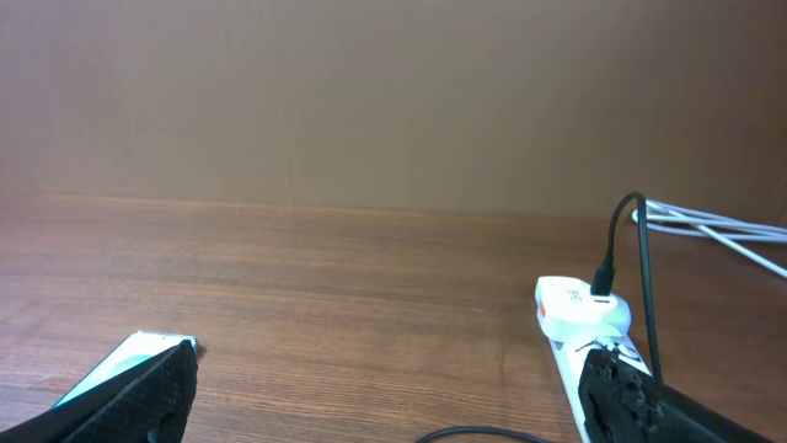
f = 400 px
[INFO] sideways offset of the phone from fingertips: 215 mm left
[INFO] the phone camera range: 352 mm
